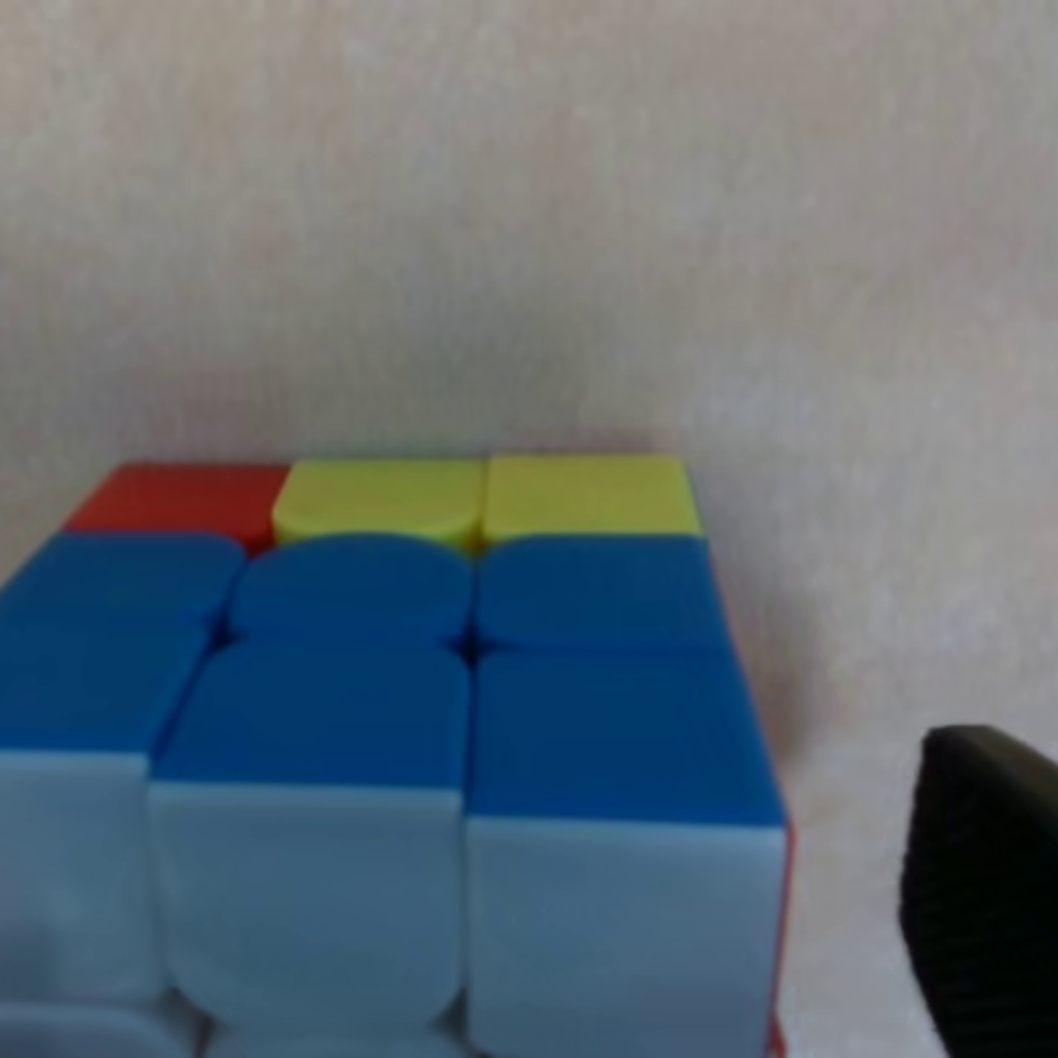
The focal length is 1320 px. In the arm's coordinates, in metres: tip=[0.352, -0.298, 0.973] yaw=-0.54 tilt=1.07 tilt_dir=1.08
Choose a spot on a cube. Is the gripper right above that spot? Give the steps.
Cube: at (349, 730)
Where the gripper would land: (437, 878)
Error right in the image: about -0.004 m
Error up in the image: about -0.003 m
Image right, in the arm's axes = (cos(yaw), sin(yaw)) = (cos(-0.54), sin(-0.54)) = (0.858, -0.514)
Image up, in the arm's axes = (-sin(yaw), cos(yaw)) = (0.514, 0.858)
Move = error right * image right + error up * image up = -0.004 * (0.858, -0.514) + (-0.003) * (0.514, 0.858) = (-0.005, -0.001) m
Goal = tip + move = (0.352, -0.298) + (-0.005, -0.001) = (0.347, -0.299) m
Distance to move = sqrt((-0.005)^2 + (-0.001)^2) = 0.005 m
Lined up (within 0.02 m)? 0.005 < 0.02, so yes
